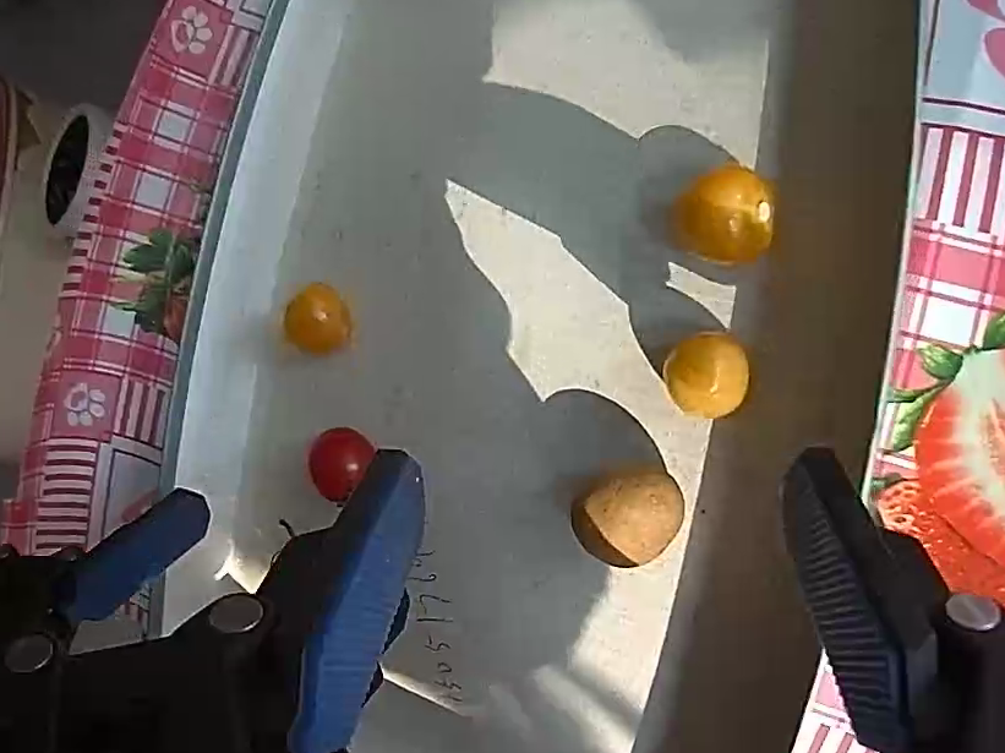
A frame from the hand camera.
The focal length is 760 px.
Input: When the yellow-orange cherry tomato near x=316, y=320 and the yellow tomato near x=704, y=370 are slid together sideways, which edge of the yellow tomato near x=704, y=370 makes contact, left or right?
Output: Left.
Input: Suppose the yellow-orange cherry tomato near x=316, y=320 and the yellow tomato near x=704, y=370 trade spots. Would the yellow-orange cherry tomato near x=316, y=320 then be the one farther left in the image?
Output: No.
Input: Plotting raw top-origin pixel (x, y) centers on a standard y-up chart, which point sits nearer the chart's top, the red tomato near x=337, y=458 or the yellow-orange cherry tomato near x=316, y=320?
Output: The red tomato.
